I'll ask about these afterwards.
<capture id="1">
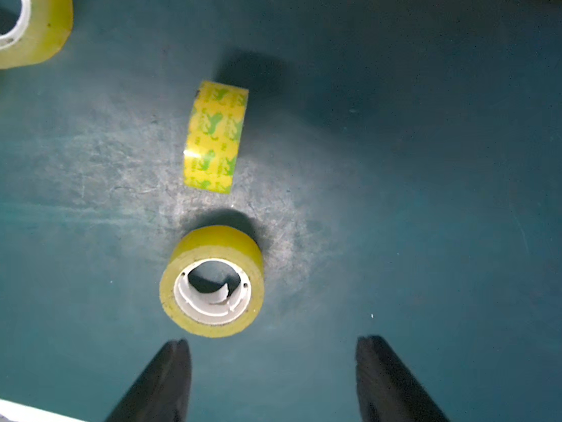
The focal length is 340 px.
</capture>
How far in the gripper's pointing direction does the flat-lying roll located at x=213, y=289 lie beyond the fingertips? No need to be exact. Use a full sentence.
Counting only the direction the gripper points, the flat-lying roll located at x=213, y=289 is ahead of the jaw tips by 73 mm.

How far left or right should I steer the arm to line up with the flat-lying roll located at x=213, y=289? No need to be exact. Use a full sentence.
The lateral offset of the flat-lying roll located at x=213, y=289 from the gripper fingertips is 27 mm to the left.

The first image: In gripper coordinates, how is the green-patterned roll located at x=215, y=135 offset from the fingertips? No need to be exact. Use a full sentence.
In the tool frame, the green-patterned roll located at x=215, y=135 is offset from the fingertips by 19 mm to the left, 45 mm up and 56 mm forward.

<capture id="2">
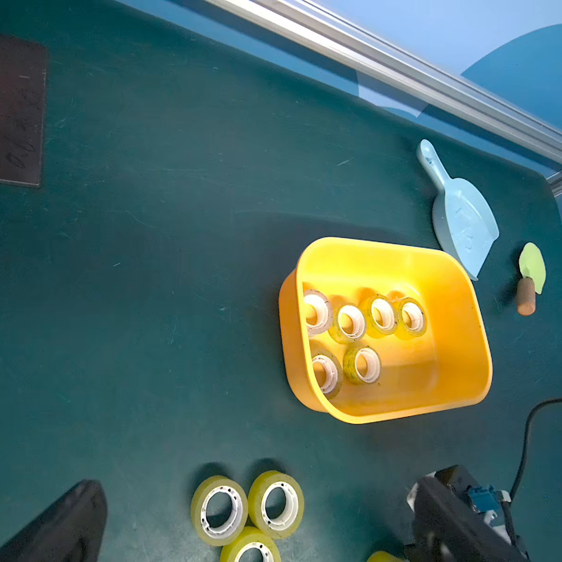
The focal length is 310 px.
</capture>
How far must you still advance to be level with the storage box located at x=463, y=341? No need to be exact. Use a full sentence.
The gripper's remaining advance to be level with the storage box located at x=463, y=341 is 248 mm.

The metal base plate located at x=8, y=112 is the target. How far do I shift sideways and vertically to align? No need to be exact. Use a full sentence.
To center the metal base plate located at x=8, y=112 on the tool axis, the gripper moves 221 mm to the left and 99 mm up.

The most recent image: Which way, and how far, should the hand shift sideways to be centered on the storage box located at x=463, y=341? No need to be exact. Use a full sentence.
The left/right gap between the gripper fingers and the storage box located at x=463, y=341 measures 240 mm to the right.

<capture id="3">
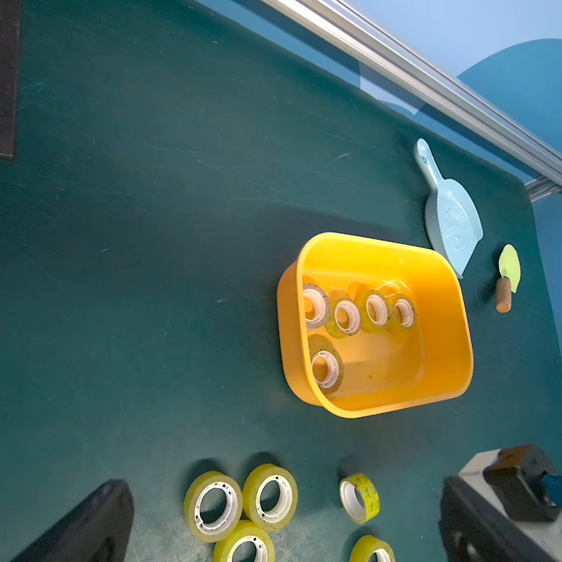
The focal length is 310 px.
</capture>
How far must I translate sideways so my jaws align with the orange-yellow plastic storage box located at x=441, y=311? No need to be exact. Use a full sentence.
In the left-right direction, the orange-yellow plastic storage box located at x=441, y=311 is displaced from the claw by 197 mm to the right.

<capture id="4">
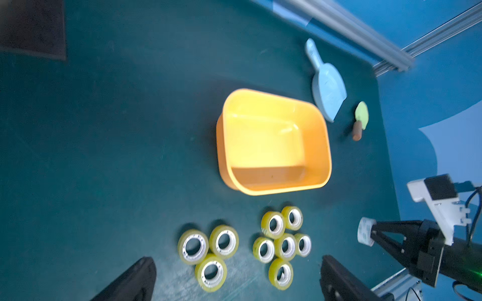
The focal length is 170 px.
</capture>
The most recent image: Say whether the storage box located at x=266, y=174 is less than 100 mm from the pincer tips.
no

